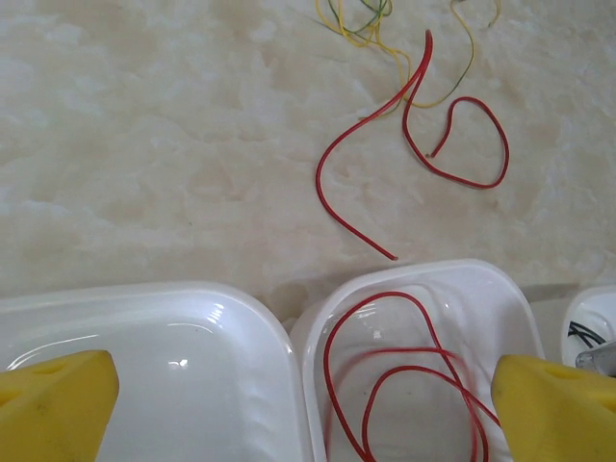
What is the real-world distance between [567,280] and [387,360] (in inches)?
8.61

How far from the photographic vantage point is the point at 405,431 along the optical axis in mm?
260

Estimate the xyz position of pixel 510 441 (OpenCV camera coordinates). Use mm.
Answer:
(49, 49, 88)

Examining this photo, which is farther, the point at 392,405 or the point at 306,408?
the point at 392,405

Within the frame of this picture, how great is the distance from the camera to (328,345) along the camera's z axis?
0.249 m

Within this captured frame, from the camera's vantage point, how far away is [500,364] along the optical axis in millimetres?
93

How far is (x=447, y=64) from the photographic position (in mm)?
356

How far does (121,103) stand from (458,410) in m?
0.318

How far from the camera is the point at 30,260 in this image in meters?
0.204

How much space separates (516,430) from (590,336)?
1.103ft

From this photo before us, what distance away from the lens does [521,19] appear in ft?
1.356

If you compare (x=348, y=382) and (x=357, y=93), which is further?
(x=357, y=93)

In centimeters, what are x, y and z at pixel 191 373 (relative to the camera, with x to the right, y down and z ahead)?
(-6.4, 8.0, 21.7)

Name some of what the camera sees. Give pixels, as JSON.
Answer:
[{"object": "red strand", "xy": [319, 178]}]

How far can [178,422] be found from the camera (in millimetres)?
210

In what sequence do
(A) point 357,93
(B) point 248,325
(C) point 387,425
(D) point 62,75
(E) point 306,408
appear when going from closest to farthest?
(E) point 306,408 < (B) point 248,325 < (D) point 62,75 < (C) point 387,425 < (A) point 357,93

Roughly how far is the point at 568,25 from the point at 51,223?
56.9 cm

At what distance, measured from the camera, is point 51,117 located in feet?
0.726
